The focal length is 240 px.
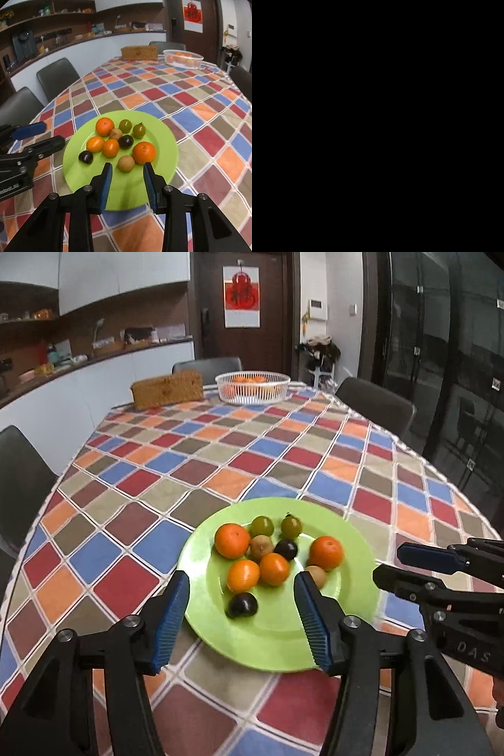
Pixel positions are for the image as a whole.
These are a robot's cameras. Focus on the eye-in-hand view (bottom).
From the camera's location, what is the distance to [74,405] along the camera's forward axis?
3.954ft

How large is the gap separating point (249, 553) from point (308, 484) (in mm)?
177

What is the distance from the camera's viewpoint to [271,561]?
0.234 meters

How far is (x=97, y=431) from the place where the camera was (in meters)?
0.627

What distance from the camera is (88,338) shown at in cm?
128.0

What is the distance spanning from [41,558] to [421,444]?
1.905 m

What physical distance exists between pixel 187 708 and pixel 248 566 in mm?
151

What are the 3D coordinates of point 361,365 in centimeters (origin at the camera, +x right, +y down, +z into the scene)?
(87.4, -110.6, 151.4)

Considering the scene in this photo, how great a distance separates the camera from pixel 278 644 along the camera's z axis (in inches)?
7.29

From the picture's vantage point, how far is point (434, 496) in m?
0.379

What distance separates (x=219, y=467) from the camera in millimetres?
426

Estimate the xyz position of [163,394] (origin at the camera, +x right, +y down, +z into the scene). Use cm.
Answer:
(-30.4, -38.8, 73.1)

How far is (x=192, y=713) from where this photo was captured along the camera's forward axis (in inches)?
5.51

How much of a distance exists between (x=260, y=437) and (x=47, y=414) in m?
1.244

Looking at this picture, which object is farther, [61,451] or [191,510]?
[61,451]

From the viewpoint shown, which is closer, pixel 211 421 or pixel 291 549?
pixel 291 549

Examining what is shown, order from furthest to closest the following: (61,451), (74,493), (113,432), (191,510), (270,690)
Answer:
(61,451), (113,432), (74,493), (191,510), (270,690)
